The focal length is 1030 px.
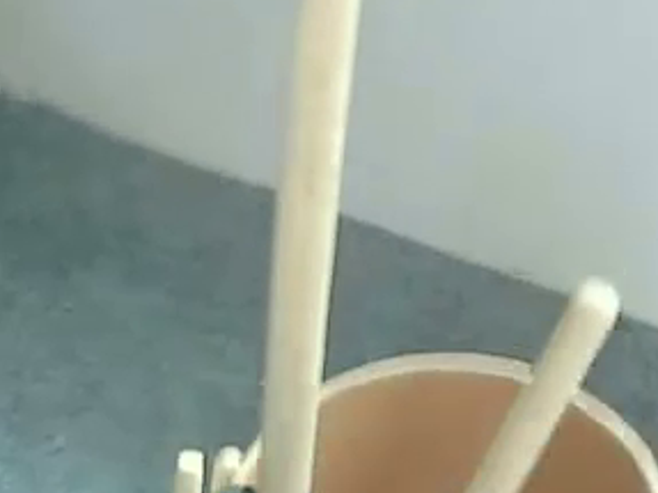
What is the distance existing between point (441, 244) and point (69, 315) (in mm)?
208

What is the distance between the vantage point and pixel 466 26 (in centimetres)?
51.2

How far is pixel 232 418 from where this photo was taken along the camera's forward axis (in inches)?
18.14

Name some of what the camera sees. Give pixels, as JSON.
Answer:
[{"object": "single held chopstick", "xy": [312, 104]}]

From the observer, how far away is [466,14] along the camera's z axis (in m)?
0.510

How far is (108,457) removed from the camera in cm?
44.5

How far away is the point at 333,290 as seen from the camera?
54.5 cm

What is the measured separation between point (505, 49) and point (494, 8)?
0.021 metres

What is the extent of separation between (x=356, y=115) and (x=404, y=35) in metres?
0.061

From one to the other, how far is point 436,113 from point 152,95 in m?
0.213

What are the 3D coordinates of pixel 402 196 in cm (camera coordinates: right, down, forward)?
(4.2, -2.9, 59.0)

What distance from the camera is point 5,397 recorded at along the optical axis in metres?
0.482

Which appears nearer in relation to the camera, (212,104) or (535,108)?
(535,108)

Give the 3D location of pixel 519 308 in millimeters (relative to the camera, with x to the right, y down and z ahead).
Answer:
(97, 31, 522)

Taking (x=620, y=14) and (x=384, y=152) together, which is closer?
(x=620, y=14)

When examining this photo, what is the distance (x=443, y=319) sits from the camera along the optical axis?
0.518 m

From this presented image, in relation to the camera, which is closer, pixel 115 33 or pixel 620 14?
pixel 620 14

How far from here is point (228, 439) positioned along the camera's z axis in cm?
45.0
